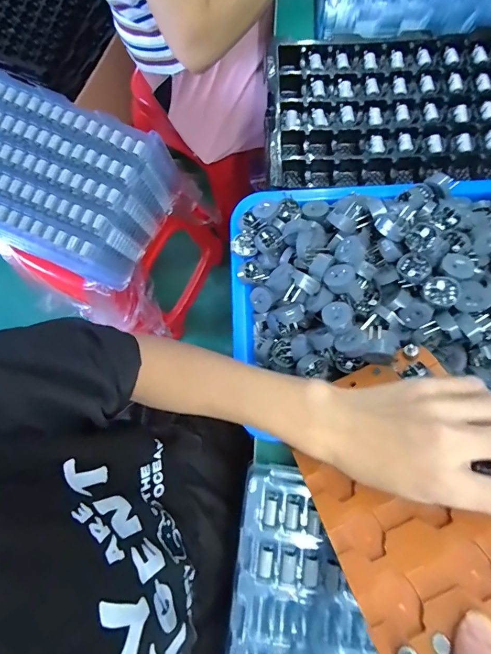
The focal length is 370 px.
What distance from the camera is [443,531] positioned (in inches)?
10.47

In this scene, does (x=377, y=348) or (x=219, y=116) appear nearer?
(x=377, y=348)

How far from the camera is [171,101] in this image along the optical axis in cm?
64.6

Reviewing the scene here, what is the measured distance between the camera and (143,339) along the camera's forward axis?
35.9 centimetres

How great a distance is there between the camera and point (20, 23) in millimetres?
819

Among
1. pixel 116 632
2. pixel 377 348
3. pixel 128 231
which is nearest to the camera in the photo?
pixel 116 632

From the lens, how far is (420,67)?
1.367 feet

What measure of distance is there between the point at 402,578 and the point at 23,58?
1.188 m

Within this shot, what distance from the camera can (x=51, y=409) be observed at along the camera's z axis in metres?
0.257

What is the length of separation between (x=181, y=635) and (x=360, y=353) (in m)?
0.254

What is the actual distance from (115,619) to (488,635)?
20.5 cm

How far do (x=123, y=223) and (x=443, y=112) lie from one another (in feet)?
1.482

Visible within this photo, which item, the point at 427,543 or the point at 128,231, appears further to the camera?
the point at 128,231

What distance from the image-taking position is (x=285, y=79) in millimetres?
444

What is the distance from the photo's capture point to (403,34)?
423mm

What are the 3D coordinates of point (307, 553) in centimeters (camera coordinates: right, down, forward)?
(5.6, 19.9, 36.1)

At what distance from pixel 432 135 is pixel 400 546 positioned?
40.9 cm

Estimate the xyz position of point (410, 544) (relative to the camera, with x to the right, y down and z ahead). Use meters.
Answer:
(0.111, 0.143, 0.268)

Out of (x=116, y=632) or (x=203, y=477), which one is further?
(x=203, y=477)

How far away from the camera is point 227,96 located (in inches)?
24.96

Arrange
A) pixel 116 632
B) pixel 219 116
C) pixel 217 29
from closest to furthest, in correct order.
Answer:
pixel 116 632, pixel 217 29, pixel 219 116

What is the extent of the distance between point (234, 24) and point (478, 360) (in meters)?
0.465

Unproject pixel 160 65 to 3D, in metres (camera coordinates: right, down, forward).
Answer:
(-0.150, -0.461, 0.607)
